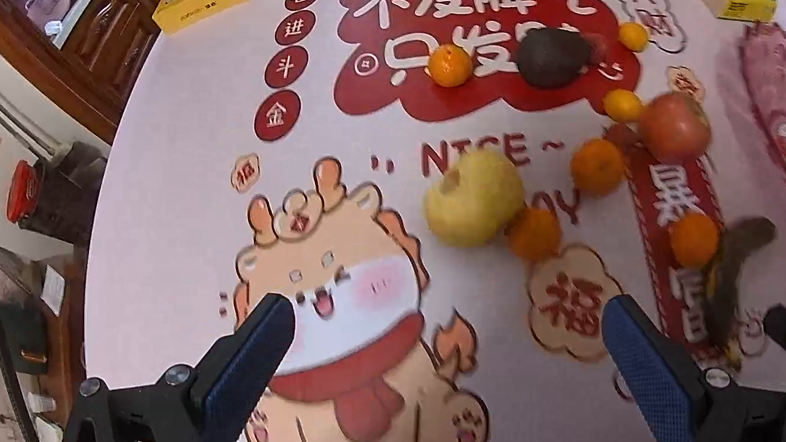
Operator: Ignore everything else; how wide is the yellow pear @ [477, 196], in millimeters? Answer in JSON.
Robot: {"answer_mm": 71}
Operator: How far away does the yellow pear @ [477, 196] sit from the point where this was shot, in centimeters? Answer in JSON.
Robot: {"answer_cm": 23}
